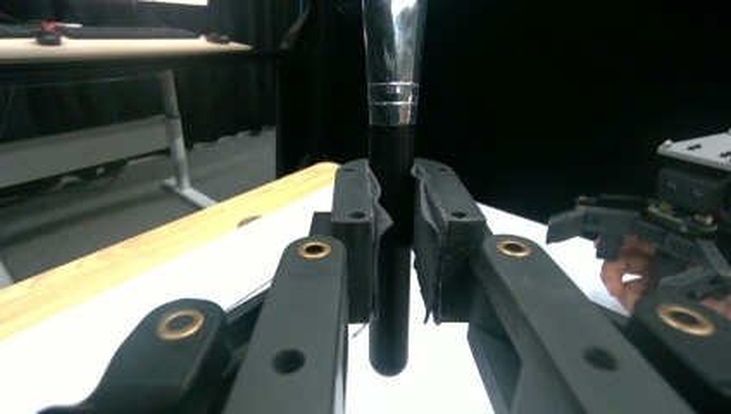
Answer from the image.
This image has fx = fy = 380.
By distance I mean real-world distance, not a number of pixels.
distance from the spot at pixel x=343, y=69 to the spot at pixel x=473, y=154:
0.64 metres
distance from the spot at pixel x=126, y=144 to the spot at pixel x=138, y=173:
0.45 metres
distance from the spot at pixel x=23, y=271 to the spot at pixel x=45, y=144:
0.47 metres
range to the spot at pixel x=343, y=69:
1.27 metres
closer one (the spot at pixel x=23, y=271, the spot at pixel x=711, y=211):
The spot at pixel x=711, y=211
